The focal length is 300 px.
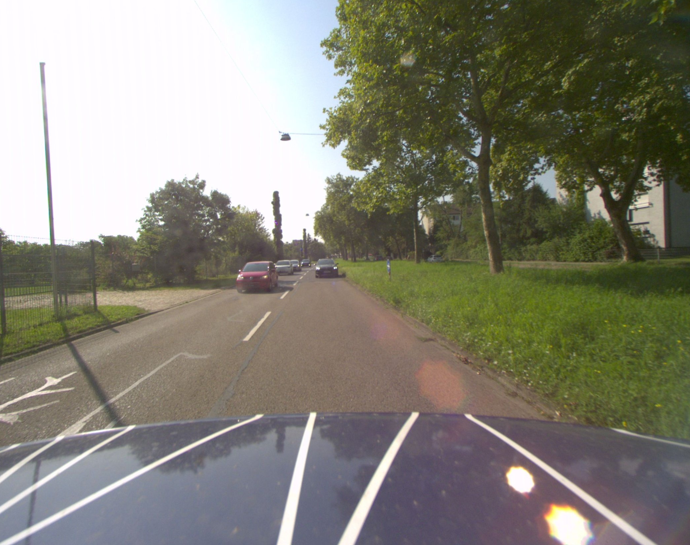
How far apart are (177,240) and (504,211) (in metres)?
40.7

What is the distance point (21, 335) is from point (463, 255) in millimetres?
59029

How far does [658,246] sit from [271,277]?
32584 millimetres

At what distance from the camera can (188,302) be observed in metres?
11.6

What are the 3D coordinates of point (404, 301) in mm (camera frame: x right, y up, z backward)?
(1564, -777, -8626)

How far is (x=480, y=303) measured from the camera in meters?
6.55

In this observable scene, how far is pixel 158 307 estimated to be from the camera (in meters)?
10.4

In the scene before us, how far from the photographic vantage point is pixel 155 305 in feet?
32.1

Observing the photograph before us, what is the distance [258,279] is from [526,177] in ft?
75.3

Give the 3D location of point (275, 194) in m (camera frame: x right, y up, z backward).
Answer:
(-10.36, 11.34, -42.54)

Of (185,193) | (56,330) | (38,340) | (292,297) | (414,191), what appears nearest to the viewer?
(38,340)

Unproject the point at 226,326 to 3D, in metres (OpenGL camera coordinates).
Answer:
(-3.07, -1.37, -7.48)

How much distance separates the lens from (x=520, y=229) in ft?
133

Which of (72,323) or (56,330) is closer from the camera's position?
(56,330)

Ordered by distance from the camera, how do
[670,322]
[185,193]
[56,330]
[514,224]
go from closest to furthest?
[670,322] < [56,330] < [185,193] < [514,224]

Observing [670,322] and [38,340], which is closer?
[670,322]

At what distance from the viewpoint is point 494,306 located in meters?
6.24

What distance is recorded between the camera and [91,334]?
247 inches

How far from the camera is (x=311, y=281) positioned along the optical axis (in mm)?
21204

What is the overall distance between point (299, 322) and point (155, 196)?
1959 cm

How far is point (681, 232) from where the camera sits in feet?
98.3

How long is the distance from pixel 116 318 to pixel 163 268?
45.1 feet

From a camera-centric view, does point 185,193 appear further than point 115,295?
Yes
